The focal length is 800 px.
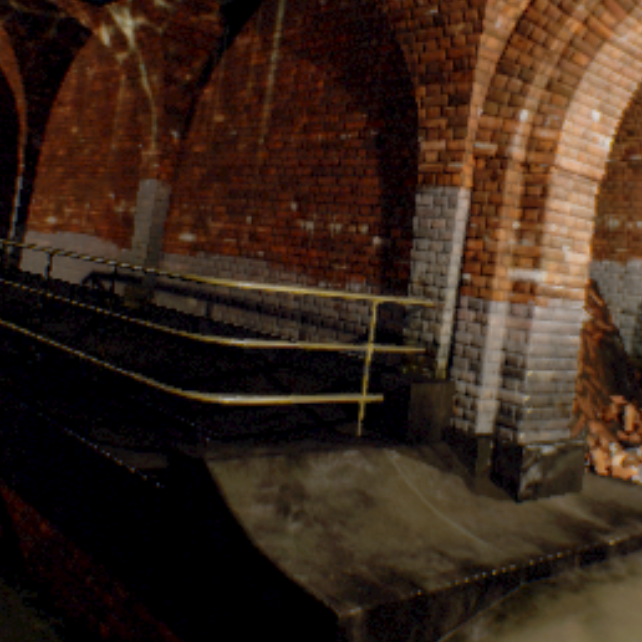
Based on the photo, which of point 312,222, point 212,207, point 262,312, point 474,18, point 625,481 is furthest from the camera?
point 212,207

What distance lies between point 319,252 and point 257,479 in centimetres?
333

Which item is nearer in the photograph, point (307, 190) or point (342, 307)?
point (342, 307)

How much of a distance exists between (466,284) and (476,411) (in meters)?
0.98

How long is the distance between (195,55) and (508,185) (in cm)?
519

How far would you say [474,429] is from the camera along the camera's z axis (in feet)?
20.4

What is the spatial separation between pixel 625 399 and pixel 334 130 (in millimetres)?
5339

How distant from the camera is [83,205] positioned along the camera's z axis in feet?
39.9

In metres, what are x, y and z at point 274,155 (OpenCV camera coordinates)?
(-0.48, -1.84, 8.53)

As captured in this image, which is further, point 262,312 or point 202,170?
point 202,170

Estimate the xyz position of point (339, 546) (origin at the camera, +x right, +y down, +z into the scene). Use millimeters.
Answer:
(123, 1207, 4686)

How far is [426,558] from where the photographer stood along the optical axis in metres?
4.75

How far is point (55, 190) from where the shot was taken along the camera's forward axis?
42.7 ft

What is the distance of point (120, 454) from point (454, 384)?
8.26ft

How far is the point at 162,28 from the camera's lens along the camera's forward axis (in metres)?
9.15

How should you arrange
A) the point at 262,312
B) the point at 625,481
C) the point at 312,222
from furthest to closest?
the point at 262,312
the point at 312,222
the point at 625,481

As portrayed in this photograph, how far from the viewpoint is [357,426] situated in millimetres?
6517

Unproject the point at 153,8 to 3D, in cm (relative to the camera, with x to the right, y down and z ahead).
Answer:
(-195, -367, 897)

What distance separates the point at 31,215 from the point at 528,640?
1160cm

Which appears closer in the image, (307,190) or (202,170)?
(307,190)

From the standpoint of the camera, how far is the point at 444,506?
218 inches

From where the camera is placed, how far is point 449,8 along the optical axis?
5.98 meters

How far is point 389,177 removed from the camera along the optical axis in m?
7.16
